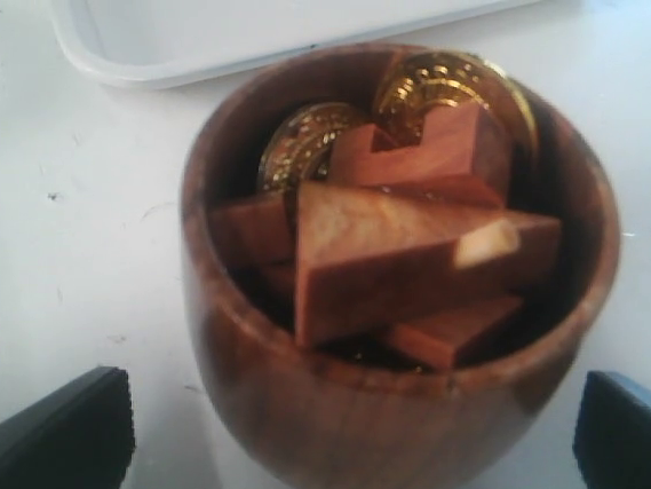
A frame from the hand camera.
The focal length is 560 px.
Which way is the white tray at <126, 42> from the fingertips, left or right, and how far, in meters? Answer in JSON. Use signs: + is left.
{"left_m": 0.082}
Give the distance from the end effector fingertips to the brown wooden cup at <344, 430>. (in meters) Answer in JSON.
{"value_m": 0.045}
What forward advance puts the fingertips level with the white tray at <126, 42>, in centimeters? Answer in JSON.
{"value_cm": 11.9}
